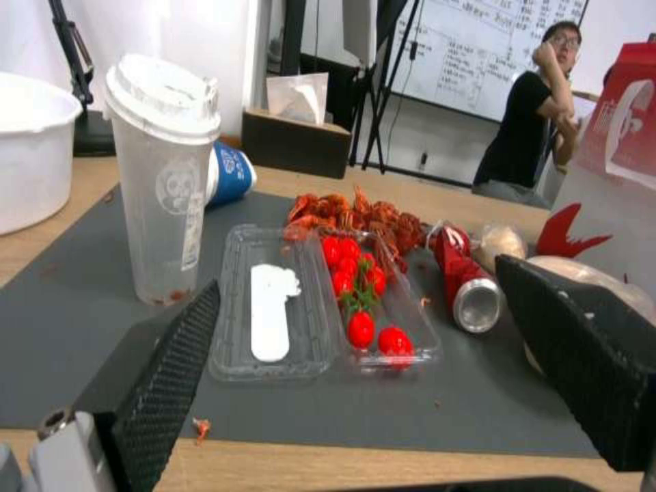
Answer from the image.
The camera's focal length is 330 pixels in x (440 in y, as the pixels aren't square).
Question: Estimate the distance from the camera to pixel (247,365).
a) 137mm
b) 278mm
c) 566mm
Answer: b

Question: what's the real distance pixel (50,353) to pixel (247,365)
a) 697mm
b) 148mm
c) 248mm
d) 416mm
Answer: b

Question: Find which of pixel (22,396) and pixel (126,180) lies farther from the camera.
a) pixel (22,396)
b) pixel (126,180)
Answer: b

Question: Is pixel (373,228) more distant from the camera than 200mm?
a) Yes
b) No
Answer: a

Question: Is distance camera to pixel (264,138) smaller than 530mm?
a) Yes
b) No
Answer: b

